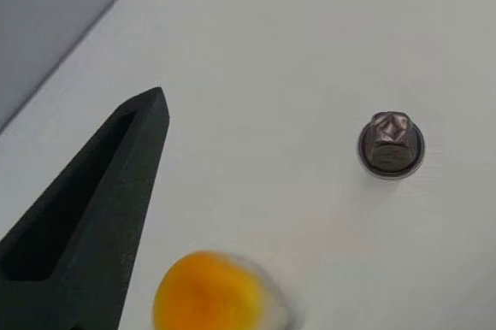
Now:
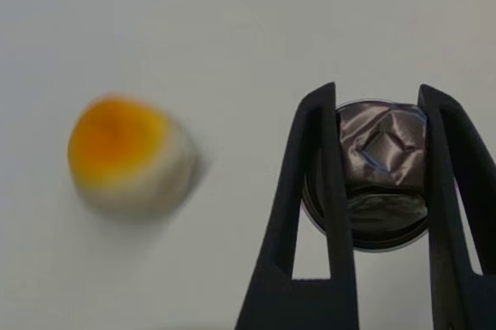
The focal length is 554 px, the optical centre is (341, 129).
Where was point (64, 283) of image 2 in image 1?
out of view
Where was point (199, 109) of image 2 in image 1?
[285, 253]
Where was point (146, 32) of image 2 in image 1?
[223, 164]
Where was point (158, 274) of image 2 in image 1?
out of view
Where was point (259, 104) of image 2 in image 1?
[350, 248]
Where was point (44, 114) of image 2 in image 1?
hidden
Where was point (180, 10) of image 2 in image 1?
[258, 139]
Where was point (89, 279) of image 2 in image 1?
out of view
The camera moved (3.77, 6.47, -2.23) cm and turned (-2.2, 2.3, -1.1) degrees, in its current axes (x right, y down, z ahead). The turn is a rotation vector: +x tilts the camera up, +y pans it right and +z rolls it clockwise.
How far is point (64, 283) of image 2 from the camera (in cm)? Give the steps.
Match in image 1: out of view, so can't triangulate
Depth by eye ≈ 28.3 cm
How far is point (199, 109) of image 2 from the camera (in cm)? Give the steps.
Match in image 1: (285, 253)
Lens distortion: small
Without the rotation = (285, 253) rotated by (2.2, -2.3, 1.1) degrees = (261, 230)
Disparity in y = 230 − 109 = 121 px
Pixels from centre = 230 − 129 = 101 px
Depth = (focal length × move down − pixels from centre × move ahead) ÷ disparity = (554 × 6.47 − 101 × (-2.23)) ÷ 121 = (3584.38 − (-225.23)) ÷ 121 = 3809.61 ÷ 121 = 31.5 cm
